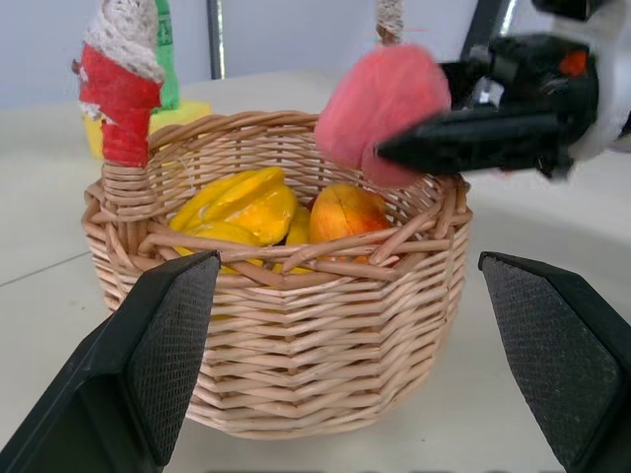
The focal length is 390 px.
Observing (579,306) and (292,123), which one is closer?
(579,306)

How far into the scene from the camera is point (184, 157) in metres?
0.273

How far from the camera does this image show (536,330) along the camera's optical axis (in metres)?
0.078

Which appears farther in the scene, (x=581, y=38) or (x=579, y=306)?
(x=581, y=38)

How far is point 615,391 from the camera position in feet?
0.191

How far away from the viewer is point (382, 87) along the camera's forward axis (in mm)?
165

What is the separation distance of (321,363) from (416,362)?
0.052m

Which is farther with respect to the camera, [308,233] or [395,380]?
[308,233]

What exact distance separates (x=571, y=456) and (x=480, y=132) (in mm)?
117

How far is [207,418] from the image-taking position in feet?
0.541

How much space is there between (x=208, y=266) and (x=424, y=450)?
0.467 ft

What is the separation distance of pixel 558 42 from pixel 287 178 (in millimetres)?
195

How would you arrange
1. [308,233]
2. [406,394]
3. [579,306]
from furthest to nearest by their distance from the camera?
[308,233] > [406,394] > [579,306]

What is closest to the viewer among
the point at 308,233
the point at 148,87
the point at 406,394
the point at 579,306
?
the point at 579,306

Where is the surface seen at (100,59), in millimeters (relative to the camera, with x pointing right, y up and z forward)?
(-69, 57, 122)

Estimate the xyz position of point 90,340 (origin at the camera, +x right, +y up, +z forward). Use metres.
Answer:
(-0.038, -0.017, 0.065)

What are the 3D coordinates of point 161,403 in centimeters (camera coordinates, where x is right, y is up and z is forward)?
(-2.7, -2.9, 6.7)

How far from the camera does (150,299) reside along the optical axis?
0.070 metres

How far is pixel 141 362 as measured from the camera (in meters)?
0.061

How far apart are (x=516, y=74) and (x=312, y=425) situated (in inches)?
7.33

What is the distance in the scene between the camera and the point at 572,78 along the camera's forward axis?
155 mm

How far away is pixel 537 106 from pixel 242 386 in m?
0.162

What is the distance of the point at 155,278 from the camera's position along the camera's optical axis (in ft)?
0.251
